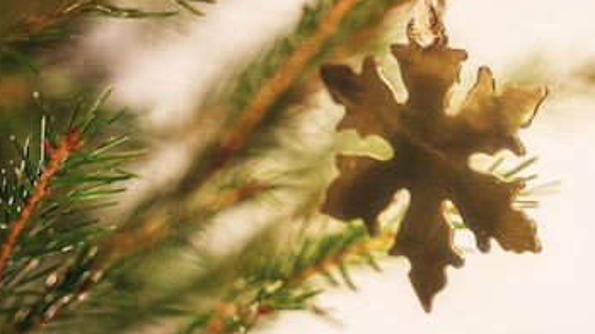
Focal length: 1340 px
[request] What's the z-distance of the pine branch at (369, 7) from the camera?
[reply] approximately 15 inches
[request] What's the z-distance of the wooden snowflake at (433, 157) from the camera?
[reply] approximately 13 inches
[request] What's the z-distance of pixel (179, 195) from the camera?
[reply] approximately 15 inches
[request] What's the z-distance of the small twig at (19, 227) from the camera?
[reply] approximately 12 inches
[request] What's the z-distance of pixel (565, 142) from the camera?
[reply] approximately 18 inches
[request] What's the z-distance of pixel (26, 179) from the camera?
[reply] approximately 12 inches
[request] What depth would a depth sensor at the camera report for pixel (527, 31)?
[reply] approximately 18 inches
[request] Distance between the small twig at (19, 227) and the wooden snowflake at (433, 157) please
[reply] approximately 4 inches
